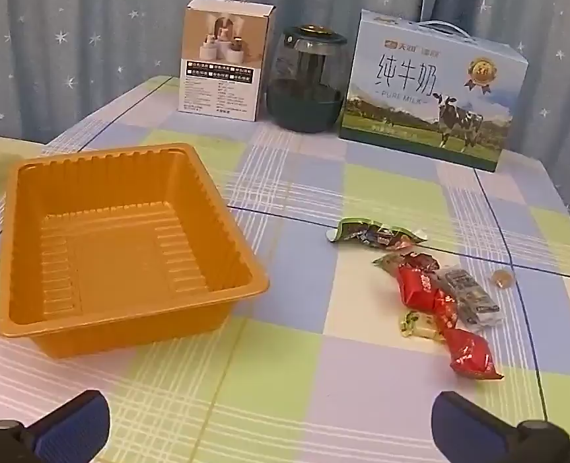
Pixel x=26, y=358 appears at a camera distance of 36.4 cm.
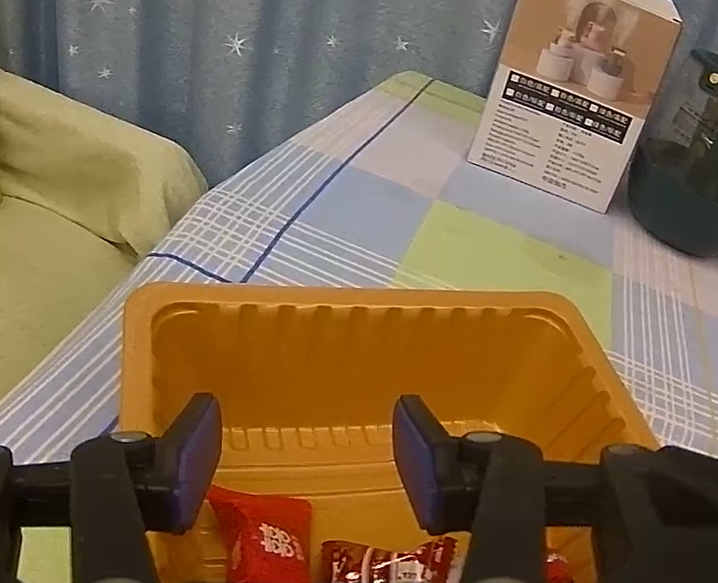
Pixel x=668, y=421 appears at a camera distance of 36.0 cm.
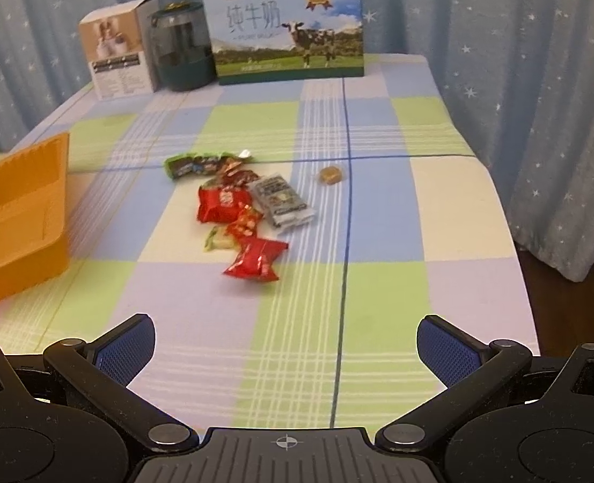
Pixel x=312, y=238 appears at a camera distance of 41.2 cm.
